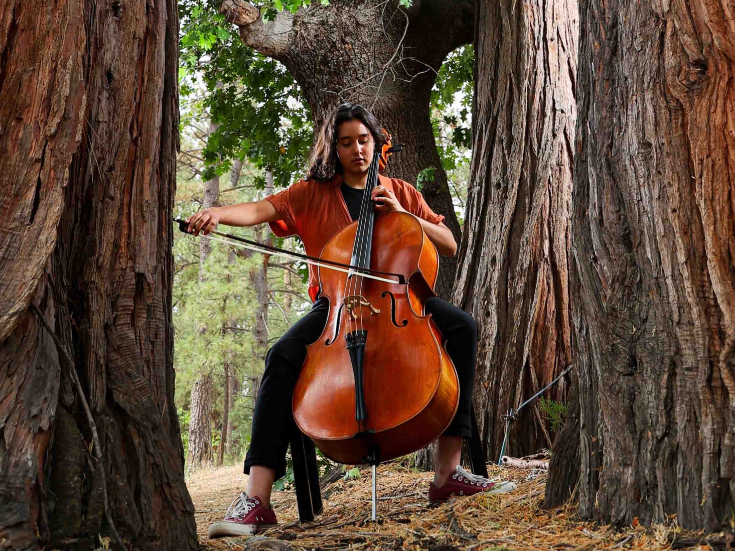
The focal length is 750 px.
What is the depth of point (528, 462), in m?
3.81
